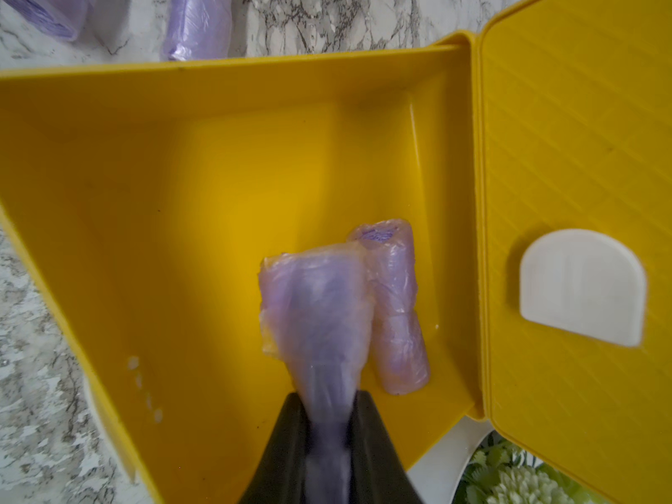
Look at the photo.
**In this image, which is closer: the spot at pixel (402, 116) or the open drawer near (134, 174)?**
open drawer near (134, 174)

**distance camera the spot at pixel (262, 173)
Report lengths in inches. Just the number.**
5.6

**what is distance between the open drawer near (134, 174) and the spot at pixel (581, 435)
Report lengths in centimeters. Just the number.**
21.2

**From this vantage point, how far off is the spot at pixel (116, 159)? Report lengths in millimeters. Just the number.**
107

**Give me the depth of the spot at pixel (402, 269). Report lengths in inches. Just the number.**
6.1

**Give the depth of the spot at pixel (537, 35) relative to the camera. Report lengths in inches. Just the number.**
3.8

